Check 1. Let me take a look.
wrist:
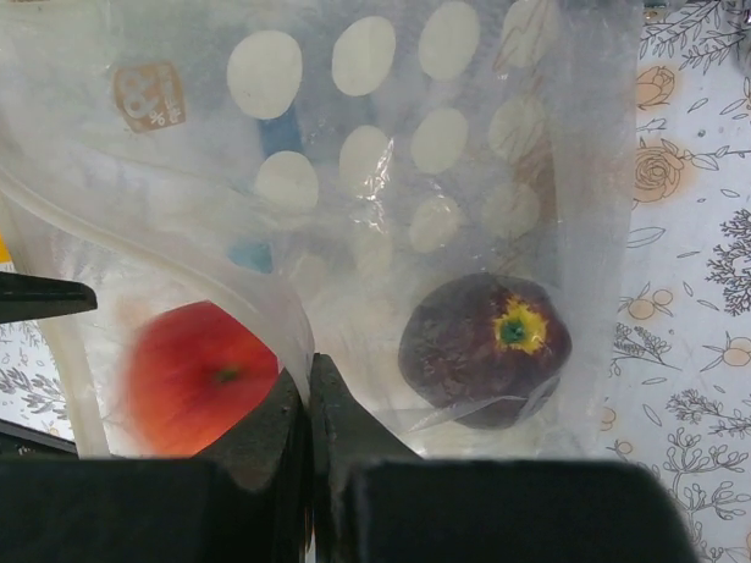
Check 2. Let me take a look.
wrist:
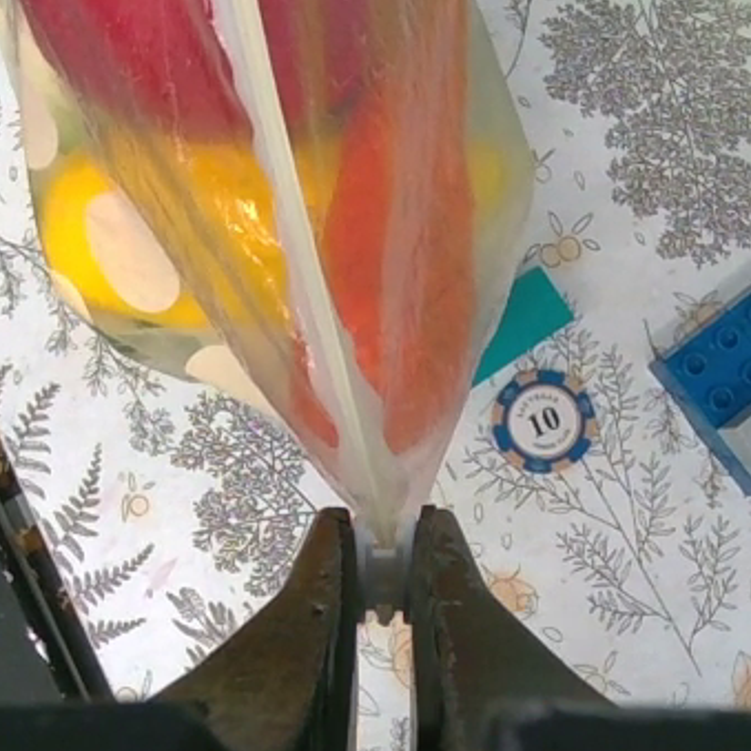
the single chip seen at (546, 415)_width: 39 millimetres.
